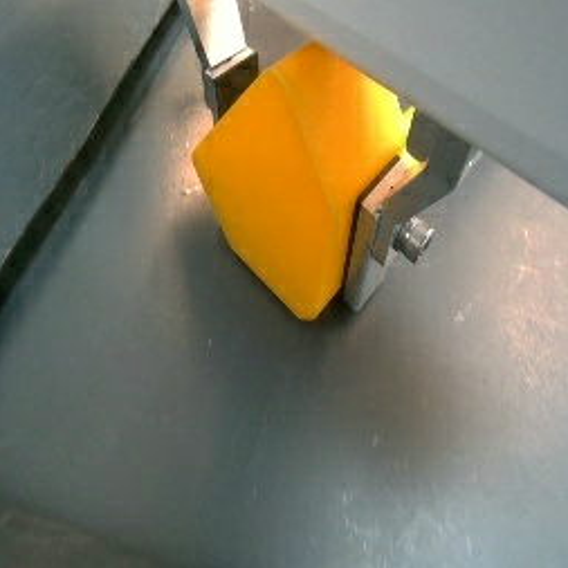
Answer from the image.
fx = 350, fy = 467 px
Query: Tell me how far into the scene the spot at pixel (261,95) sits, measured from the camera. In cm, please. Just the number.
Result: 11.1
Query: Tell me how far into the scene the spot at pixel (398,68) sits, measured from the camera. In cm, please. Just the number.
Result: 7.0
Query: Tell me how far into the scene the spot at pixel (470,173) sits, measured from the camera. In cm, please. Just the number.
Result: 17.3
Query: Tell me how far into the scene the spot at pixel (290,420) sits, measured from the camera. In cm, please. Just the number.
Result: 11.8
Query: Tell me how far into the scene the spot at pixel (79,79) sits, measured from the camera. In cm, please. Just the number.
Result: 16.6
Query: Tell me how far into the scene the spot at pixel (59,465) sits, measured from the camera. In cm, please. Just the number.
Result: 10.9
